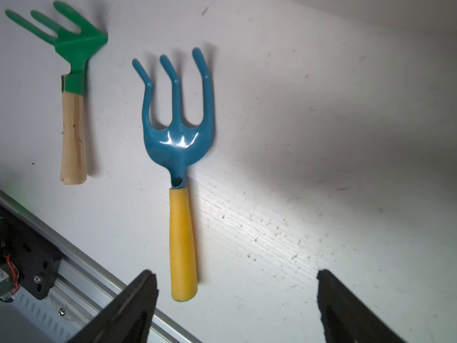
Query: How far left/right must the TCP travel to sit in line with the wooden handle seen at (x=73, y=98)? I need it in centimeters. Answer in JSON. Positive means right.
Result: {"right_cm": -16.7}
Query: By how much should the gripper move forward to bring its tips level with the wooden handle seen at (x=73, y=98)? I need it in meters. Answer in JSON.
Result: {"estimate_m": 0.144}
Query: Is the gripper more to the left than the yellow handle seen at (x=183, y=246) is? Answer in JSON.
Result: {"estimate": false}
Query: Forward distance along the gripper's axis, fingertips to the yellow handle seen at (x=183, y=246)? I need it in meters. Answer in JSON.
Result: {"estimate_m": 0.070}
